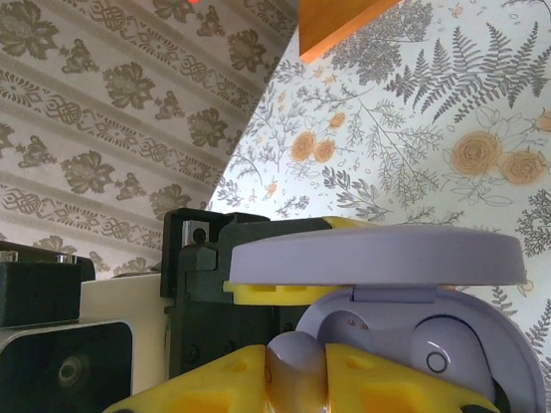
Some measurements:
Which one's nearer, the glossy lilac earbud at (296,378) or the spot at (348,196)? The glossy lilac earbud at (296,378)
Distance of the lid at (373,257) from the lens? Approximately 5.9 cm
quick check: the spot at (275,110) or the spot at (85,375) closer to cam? The spot at (85,375)
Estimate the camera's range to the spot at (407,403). Approximately 7.0 cm
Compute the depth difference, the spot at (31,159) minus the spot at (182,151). Approximately -11.0 cm
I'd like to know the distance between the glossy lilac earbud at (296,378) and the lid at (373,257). Approximately 3.7 cm
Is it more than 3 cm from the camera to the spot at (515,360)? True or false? True
